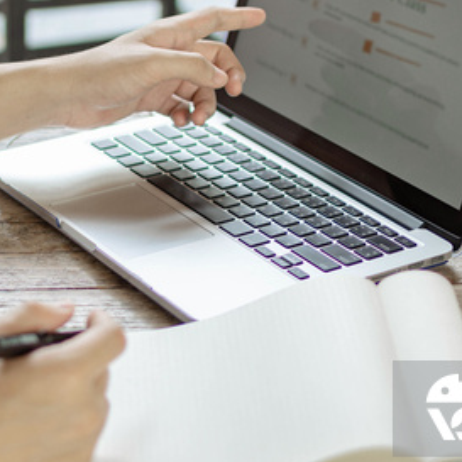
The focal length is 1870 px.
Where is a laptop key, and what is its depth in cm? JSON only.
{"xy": [190, 198], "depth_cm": 116.1}
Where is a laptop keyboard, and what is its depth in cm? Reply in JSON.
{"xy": [254, 200], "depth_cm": 115.3}
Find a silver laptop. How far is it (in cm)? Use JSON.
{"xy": [313, 112], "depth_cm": 120.8}
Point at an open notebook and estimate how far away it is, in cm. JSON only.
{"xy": [268, 423], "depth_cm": 91.0}
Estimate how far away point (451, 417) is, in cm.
92.5
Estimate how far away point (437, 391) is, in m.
0.935
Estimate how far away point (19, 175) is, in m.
1.198
